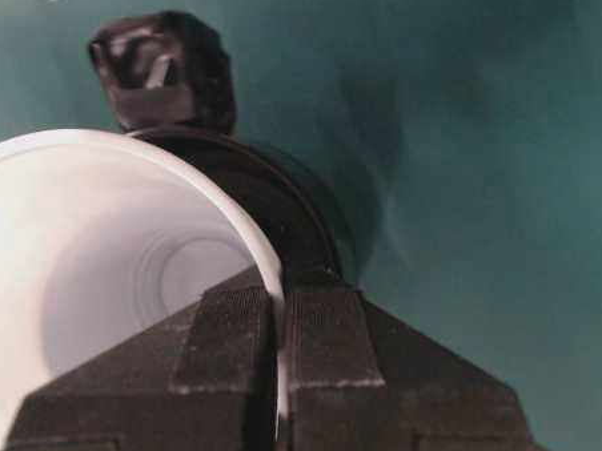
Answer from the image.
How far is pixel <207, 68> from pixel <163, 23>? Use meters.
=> Just about 0.014 m.
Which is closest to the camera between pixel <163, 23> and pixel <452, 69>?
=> pixel <163, 23>
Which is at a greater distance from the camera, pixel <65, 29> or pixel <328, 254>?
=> Pixel <65, 29>, it's more distant.
